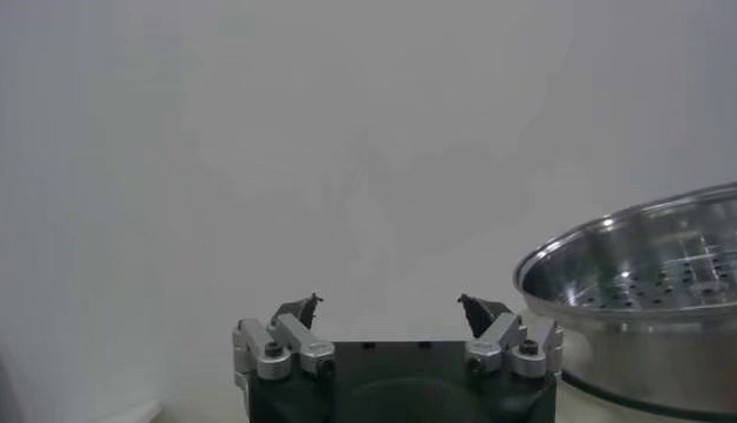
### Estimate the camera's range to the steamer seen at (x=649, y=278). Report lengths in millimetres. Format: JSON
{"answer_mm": 421}

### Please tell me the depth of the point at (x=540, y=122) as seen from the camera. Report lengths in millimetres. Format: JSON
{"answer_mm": 616}

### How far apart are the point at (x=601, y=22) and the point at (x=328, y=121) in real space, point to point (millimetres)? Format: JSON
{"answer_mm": 460}

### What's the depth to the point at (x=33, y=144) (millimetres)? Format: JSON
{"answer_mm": 620}

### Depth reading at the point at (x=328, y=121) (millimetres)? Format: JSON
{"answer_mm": 619}

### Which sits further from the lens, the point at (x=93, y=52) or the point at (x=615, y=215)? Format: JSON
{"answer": "point at (x=93, y=52)"}

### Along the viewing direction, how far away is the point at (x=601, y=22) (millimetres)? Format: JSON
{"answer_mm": 605}

